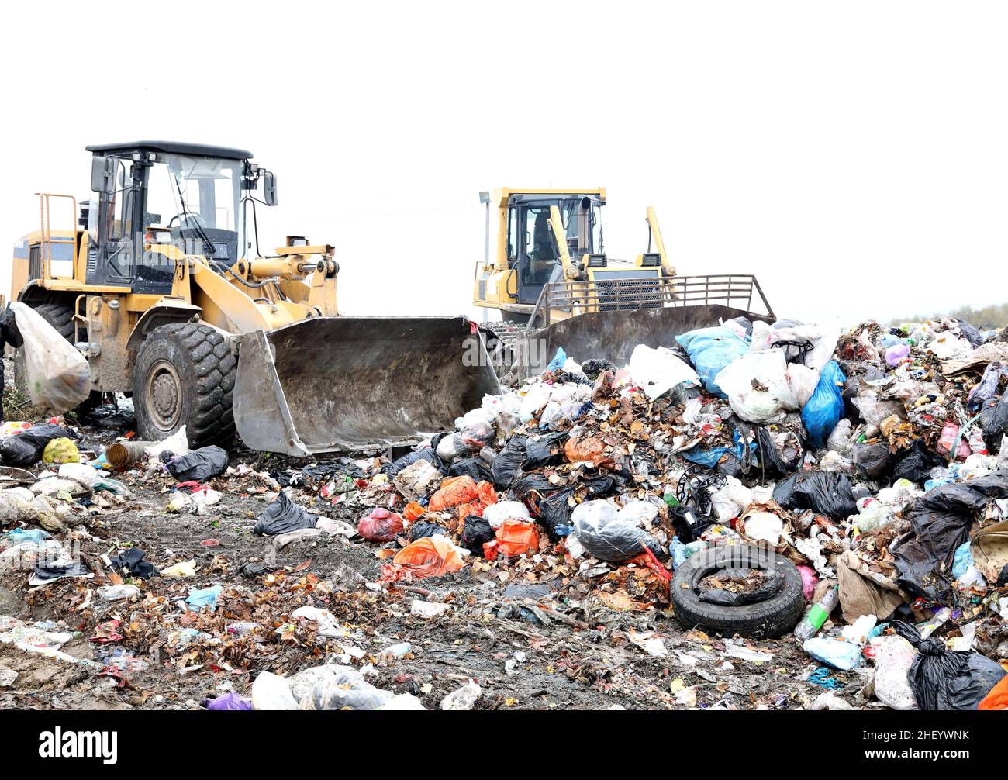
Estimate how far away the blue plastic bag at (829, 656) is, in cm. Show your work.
Endpoints: (802, 645), (863, 661)
Physical span ≈ 28.1 cm
Span in pixels = √((863 - 802)² + (661 - 645)²) = 63 px
Focal length ≈ 960 px
Distance from the camera = focal length × physical span / span in pixels = 960 × 28.1 / 63 = 428.2 cm
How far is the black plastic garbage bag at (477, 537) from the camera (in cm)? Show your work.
Endpoints: (477, 516), (477, 555)
Physical span ≈ 24.6 cm
Span in pixels = 555 - 516 = 39 px
Distance from the camera = focal length × physical span / span in pixels = 960 × 24.6 / 39 = 605.5 cm
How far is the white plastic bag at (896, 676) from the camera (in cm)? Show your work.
Endpoints: (893, 634), (896, 710)
Physical span ≈ 30.4 cm
Span in pixels = √((896 - 893)² + (710 - 634)²) = 76 px
Distance from the camera = focal length × physical span / span in pixels = 960 × 30.4 / 76 = 384.0 cm
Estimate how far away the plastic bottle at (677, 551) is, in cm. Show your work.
Endpoints: (674, 535), (676, 569)
Physical span ≈ 19.4 cm
Span in pixels = √((676 - 674)² + (569 - 535)²) = 34 px
Distance from the camera = focal length × physical span / span in pixels = 960 × 19.4 / 34 = 547.8 cm
